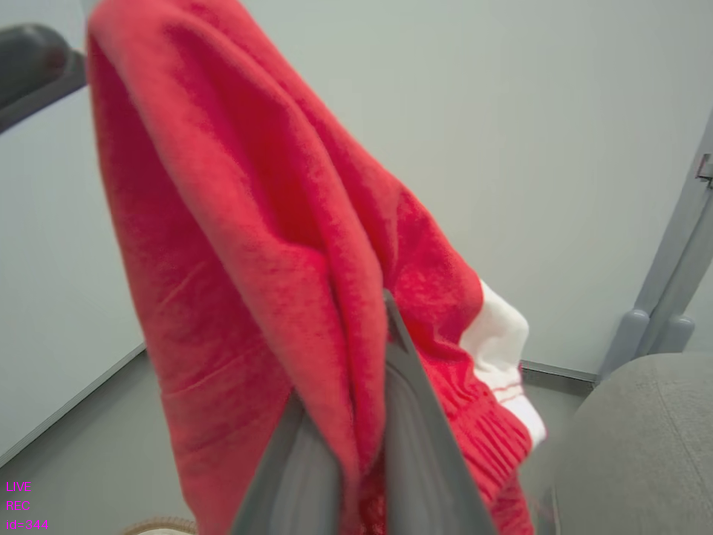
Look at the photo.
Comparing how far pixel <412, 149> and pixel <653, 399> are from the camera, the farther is pixel <412, 149>.
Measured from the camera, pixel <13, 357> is 22.5 inches away.
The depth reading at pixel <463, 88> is 23.3 inches.
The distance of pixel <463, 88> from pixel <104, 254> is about 28.6 inches.
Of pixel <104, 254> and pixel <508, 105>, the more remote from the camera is pixel <104, 254>.
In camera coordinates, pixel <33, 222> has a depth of 23.1 inches.
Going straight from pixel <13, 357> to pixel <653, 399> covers 35.2 inches.
